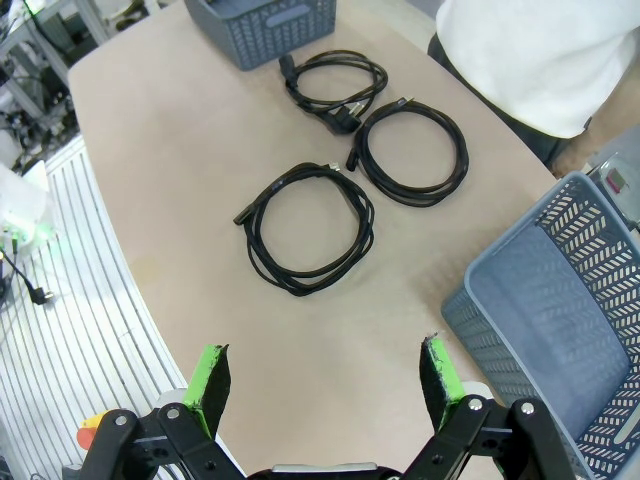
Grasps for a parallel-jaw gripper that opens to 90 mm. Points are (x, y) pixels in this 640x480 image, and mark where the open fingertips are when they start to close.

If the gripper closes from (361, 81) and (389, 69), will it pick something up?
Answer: Yes

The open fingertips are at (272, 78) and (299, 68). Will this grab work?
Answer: No

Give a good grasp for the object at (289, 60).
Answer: [[285, 107], [314, 97]]

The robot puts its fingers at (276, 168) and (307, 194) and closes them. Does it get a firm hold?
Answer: Yes

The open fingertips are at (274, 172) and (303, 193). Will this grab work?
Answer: Yes

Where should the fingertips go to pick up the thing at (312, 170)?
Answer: [[258, 272], [280, 254]]

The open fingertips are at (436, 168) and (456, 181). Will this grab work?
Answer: No

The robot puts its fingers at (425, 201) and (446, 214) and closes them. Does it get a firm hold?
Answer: No

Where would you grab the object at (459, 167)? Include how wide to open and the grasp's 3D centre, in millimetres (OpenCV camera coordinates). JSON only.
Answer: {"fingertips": [[448, 161], [473, 170]], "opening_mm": 38, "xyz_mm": [200, -116, 481]}

